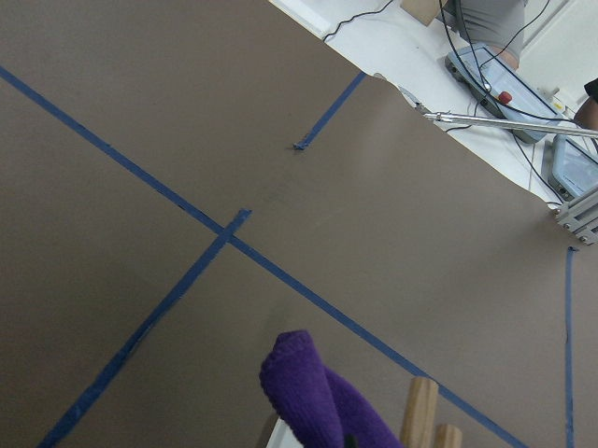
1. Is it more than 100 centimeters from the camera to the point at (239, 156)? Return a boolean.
False
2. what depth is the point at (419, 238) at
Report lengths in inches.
The camera is 20.1 inches from the point at (419, 238).
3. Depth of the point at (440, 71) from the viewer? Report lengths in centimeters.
It's 103.1 centimeters away.
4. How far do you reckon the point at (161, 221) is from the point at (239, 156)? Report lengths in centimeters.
12.2 centimeters
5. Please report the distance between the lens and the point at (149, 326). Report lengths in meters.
0.326 meters or so.
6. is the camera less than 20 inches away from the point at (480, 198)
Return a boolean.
False
